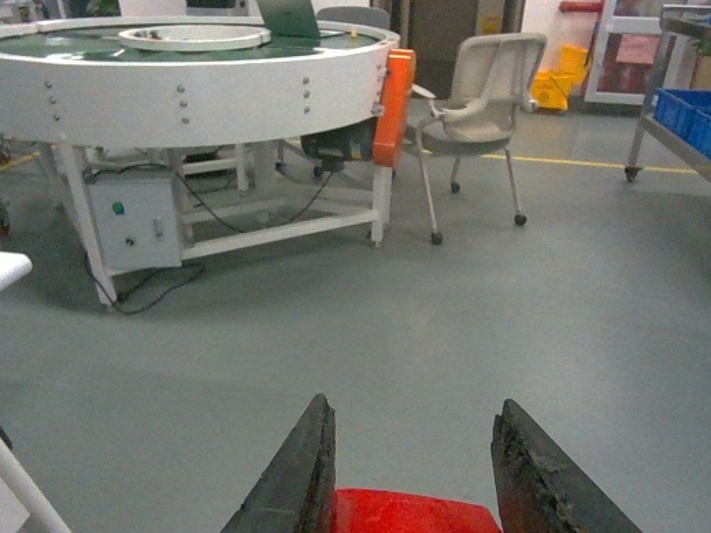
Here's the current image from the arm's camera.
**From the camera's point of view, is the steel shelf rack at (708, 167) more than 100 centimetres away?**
Yes.

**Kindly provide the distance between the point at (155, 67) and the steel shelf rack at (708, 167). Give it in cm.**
In the real scene, the point at (155, 67) and the steel shelf rack at (708, 167) are separated by 220.6 centimetres, point to point.

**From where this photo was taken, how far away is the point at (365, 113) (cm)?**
The point at (365, 113) has a depth from the camera of 200.8 centimetres.

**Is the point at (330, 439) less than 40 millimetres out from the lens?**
No.

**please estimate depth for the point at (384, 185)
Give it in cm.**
The point at (384, 185) is at a depth of 235.3 centimetres.

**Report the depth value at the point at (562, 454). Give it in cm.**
The z-distance from the camera to the point at (562, 454) is 8.1 centimetres.

